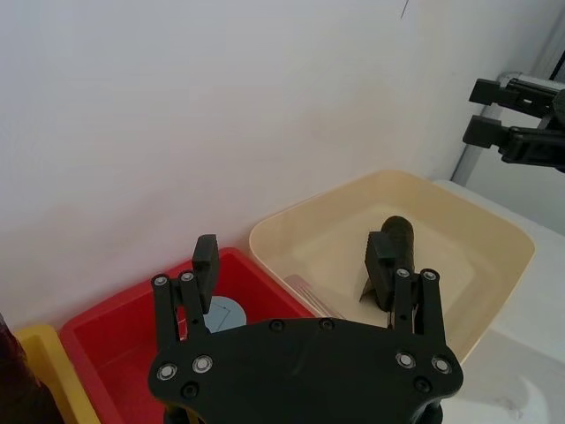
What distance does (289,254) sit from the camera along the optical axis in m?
0.511

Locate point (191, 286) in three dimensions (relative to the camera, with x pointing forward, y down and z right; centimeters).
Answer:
(14.5, 3.0, -3.8)

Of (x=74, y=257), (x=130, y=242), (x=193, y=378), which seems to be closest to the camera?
(x=193, y=378)

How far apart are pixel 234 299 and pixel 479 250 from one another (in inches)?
16.81

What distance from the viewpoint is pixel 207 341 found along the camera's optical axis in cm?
11.1

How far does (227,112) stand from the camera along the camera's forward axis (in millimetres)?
316

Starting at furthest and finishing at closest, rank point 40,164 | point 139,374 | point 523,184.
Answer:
1. point 523,184
2. point 139,374
3. point 40,164

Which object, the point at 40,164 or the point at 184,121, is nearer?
the point at 40,164

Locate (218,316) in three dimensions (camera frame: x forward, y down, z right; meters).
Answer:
(0.300, 0.089, -0.054)

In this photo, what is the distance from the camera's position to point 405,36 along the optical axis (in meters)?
0.458

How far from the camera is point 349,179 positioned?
55.8cm

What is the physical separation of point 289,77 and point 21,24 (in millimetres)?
226

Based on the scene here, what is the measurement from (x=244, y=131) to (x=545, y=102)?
24.5cm

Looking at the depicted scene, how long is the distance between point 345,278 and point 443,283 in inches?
6.19

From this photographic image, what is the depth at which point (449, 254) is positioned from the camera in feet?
1.938

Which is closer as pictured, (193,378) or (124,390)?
(193,378)

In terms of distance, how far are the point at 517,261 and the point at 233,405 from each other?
0.561 m

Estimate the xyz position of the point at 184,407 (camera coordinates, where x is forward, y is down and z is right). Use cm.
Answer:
(9.5, 5.3, -2.6)

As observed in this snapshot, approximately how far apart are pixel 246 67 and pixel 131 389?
12.19 inches

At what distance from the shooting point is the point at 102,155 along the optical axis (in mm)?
248

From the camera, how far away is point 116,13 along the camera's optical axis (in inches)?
8.39

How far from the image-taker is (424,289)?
139 millimetres

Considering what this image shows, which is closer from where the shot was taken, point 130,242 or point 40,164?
point 40,164
